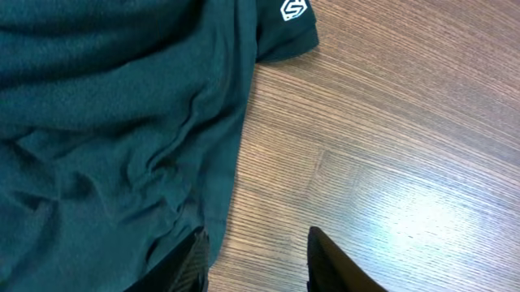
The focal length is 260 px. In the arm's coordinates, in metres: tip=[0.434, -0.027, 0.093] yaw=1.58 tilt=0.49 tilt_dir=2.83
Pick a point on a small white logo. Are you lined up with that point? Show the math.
Small white logo: pixel (295, 11)
Spot straight below the gripper: (235, 191)
Gap right in the image ≈ 0.038 m
Gap up in the image ≈ 0.128 m
Image right, in the arm's axes = (cos(yaw), sin(yaw)) = (cos(1.58), sin(1.58)) = (-0.009, 1.000)
Image up, in the arm's axes = (-sin(yaw), cos(yaw)) = (-1.000, -0.009)
Move = gap right * image right + gap up * image up = 0.038 * (-0.009, 1.000) + 0.128 * (-1.000, -0.009) = (-0.128, 0.037) m
Target = tip + move = (0.434, -0.027) + (-0.128, 0.037) = (0.306, 0.010) m
Distance to move = sqrt((-0.128)^2 + 0.037^2) = 0.133 m
Lined up (within 0.02 m)? 0.133 >= 0.02, so no
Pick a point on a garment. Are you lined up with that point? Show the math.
Garment: pixel (127, 71)
Spot straight below the gripper: (235, 191)
Gap right in the image ≈ -0.057 m
Gap up in the image ≈ 0.070 m
Image right, in the arm's axes = (cos(yaw), sin(yaw)) = (cos(1.58), sin(1.58)) = (-0.009, 1.000)
Image up, in the arm's axes = (-sin(yaw), cos(yaw)) = (-1.000, -0.009)
Move = gap right * image right + gap up * image up = -0.057 * (-0.009, 1.000) + 0.070 * (-1.000, -0.009) = (-0.069, -0.058) m
Target = tip + move = (0.434, -0.027) + (-0.069, -0.058) = (0.365, -0.085) m
Distance to move = sqrt((-0.069)^2 + (-0.058)^2) = 0.090 m
Lined up (within 0.02 m)? 0.090 >= 0.02, so no
